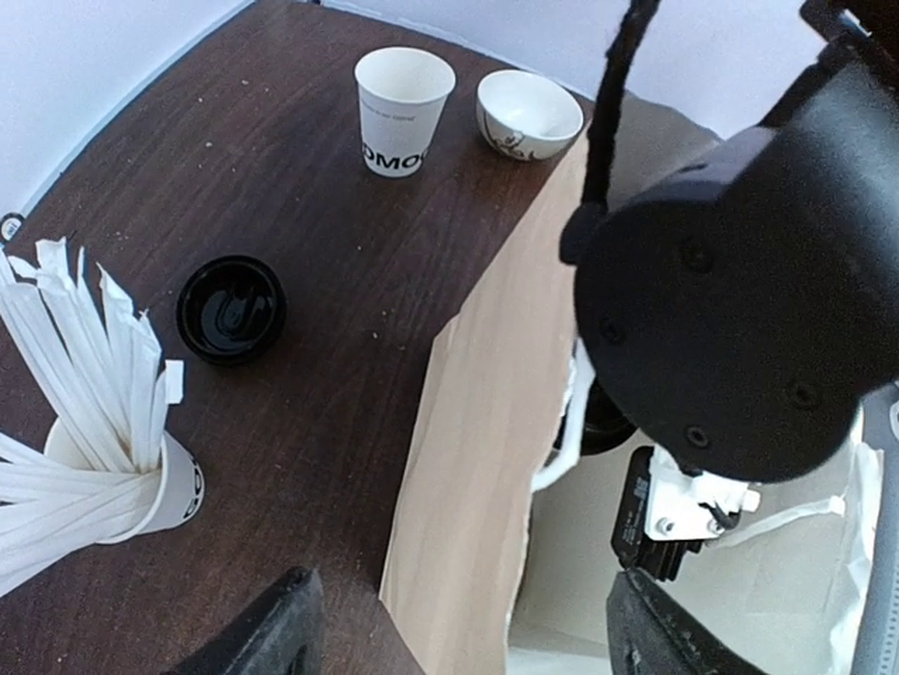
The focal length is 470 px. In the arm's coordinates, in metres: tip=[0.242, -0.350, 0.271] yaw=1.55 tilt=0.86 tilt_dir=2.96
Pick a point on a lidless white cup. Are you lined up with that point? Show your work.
Lidless white cup: pixel (408, 83)
Spot straight below the gripper: (401, 563)
Offset right in the picture ≈ -0.027 m
Offset up in the picture ≈ 0.400 m
Picture right, in the arm's axes = (cos(yaw), sin(yaw)) = (cos(1.55), sin(1.55)) = (0.021, 1.000)
Picture up, in the arm's axes = (-sin(yaw), cos(yaw)) = (-1.000, 0.021)
Move = offset right × picture right + offset up × picture up = -0.027 × (0.021, 1.000) + 0.400 × (-1.000, 0.021) = (-0.401, -0.019) m
Goal = tip + move = (0.242, -0.350) + (-0.401, -0.019) = (-0.159, -0.369) m
Length of the move = √((-0.401)² + (-0.019)²) = 0.401 m
Lined up (within 0.02 m)? 0.401 ≥ 0.02, so no
